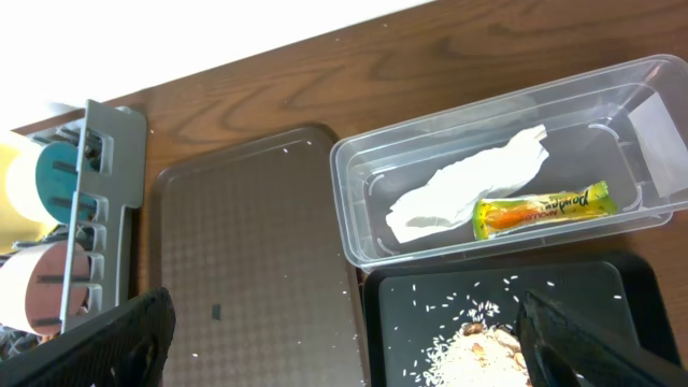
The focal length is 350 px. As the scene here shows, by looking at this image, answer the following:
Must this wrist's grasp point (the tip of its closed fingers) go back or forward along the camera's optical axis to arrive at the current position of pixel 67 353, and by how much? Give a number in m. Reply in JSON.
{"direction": "back", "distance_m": 0.034}

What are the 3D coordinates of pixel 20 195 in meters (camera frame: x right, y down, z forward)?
(-0.404, 0.004, 0.437)

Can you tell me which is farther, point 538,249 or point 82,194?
point 82,194

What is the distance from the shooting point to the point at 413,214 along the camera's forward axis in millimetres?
401

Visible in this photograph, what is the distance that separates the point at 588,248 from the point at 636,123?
137mm

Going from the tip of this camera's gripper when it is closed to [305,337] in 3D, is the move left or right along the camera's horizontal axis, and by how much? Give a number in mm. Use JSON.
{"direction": "left", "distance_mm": 42}

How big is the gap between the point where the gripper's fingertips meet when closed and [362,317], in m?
0.328

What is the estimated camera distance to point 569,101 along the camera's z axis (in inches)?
14.28

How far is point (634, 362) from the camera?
59 mm

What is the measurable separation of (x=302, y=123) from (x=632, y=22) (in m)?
0.420

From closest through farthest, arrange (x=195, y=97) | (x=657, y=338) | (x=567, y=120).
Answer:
1. (x=657, y=338)
2. (x=567, y=120)
3. (x=195, y=97)

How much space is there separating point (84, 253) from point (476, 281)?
0.481m

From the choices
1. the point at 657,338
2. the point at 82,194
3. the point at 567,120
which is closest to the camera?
the point at 657,338

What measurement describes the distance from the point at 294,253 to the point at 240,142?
18.8 cm

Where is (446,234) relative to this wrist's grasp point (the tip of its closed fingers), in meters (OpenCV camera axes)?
(0.121, 0.014, 0.305)

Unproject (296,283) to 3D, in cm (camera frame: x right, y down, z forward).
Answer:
(-5.6, 11.5, 43.8)

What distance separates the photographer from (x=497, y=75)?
0.436m

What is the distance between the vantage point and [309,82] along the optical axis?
510mm

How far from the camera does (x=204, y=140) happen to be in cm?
53.7

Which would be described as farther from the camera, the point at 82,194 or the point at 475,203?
the point at 82,194

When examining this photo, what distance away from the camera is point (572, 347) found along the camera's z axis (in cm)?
7.4

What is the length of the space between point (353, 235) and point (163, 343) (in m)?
0.300

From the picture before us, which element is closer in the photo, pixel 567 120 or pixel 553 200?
pixel 553 200

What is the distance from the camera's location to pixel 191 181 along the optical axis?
1.714ft

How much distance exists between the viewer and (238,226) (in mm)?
482

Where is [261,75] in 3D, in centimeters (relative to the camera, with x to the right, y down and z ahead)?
(-12.2, -17.9, 53.8)

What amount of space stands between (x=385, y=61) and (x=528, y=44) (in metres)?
0.181
